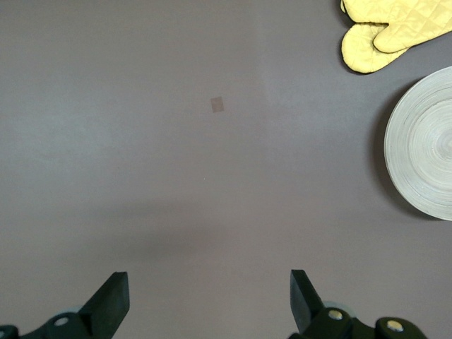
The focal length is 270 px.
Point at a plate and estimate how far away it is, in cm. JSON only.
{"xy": [418, 137], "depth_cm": 53.9}
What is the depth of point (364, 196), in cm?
57.4
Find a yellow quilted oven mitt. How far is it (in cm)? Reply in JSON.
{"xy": [363, 58], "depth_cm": 53.6}
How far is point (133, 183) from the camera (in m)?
0.594
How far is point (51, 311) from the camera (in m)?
0.630
